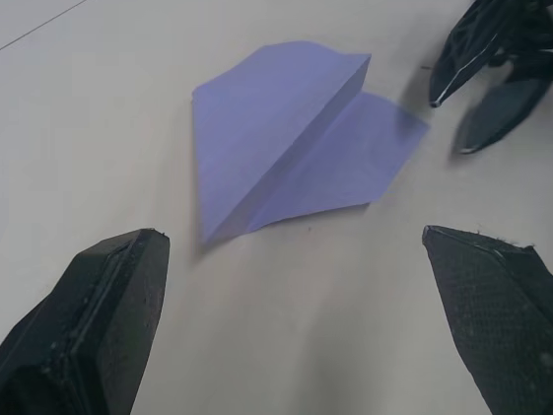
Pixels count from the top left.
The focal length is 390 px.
Camera-to-point at column 357, row 44 range? Answer in centimeters.
Maybe 24.8 cm.
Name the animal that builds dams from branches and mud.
The beaver builds dams from branches and mud.
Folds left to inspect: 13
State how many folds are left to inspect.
There are 13 folds left to inspect.
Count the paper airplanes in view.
Just one
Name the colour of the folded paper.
The folded paper is light purple.
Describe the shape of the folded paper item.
Like a pointed dart with wings
